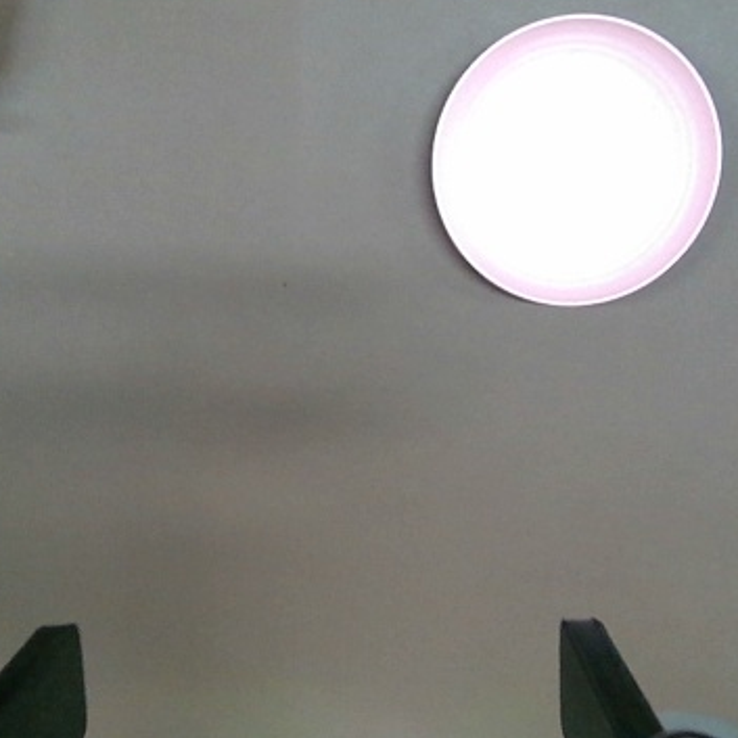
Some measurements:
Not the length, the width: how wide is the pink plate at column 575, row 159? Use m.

0.196 m

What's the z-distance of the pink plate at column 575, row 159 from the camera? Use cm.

56.7 cm

